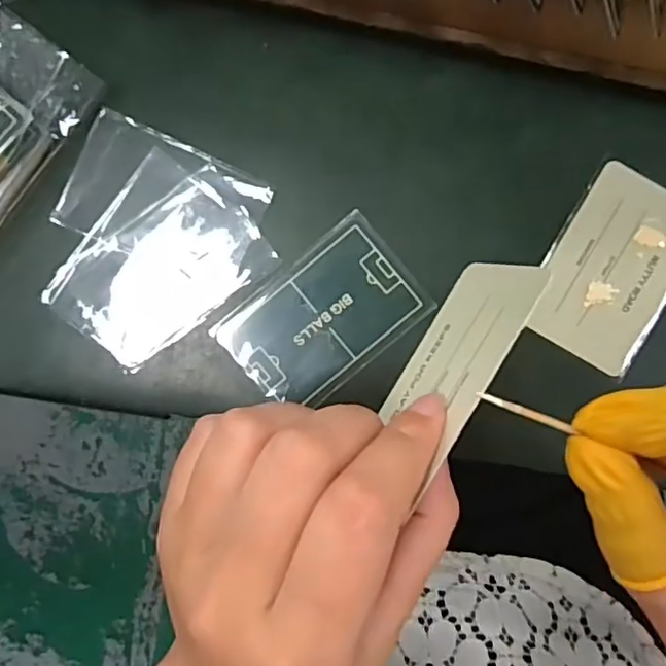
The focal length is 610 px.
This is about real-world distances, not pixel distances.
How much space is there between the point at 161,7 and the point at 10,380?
0.185 m

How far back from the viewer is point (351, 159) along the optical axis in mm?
278

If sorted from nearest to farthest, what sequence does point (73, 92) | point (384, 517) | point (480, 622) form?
point (384, 517) → point (73, 92) → point (480, 622)

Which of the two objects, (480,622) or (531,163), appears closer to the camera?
(531,163)

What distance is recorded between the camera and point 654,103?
0.889 ft

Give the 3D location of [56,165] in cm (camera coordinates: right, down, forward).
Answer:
(-12.5, -7.7, 27.1)

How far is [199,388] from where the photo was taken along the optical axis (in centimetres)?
27.8

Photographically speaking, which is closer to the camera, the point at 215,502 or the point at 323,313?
the point at 215,502

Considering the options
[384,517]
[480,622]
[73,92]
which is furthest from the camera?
[480,622]

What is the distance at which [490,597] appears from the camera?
36.9 centimetres

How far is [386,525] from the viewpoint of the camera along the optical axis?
140 millimetres

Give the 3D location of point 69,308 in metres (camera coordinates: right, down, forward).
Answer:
(-0.120, -0.012, 0.275)

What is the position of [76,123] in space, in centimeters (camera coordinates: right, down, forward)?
(-11.6, -9.5, 27.0)

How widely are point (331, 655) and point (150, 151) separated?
22.2 cm

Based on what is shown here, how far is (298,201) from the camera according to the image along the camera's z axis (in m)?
0.278

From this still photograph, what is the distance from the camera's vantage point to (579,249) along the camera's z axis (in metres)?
0.277

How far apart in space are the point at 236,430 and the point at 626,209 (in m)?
0.213

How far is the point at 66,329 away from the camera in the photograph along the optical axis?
27.6cm

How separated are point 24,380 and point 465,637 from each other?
273 millimetres

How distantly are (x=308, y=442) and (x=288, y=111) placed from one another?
18.1 cm

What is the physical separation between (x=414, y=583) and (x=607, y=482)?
6.3 centimetres

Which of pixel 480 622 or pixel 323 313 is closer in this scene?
pixel 323 313

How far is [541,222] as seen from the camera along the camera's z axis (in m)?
0.278
